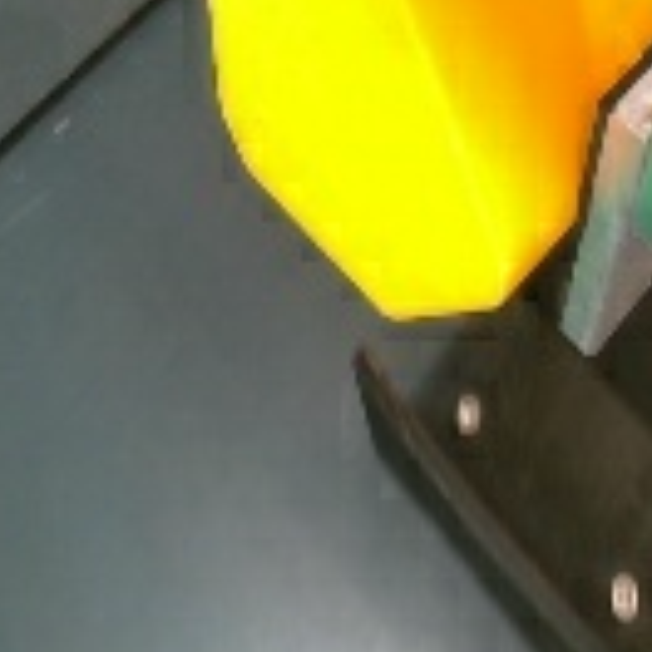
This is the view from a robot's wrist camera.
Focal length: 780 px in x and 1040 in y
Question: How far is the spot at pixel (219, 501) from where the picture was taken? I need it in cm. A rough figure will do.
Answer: 32 centimetres

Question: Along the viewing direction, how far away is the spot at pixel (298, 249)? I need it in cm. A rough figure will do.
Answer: 34 centimetres

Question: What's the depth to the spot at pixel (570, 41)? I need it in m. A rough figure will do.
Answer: 0.12 metres

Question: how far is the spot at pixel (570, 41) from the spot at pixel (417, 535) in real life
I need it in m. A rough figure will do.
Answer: 0.20 metres

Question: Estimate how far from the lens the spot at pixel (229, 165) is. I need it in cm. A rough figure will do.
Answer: 36 centimetres

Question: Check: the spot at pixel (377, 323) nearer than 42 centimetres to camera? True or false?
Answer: true

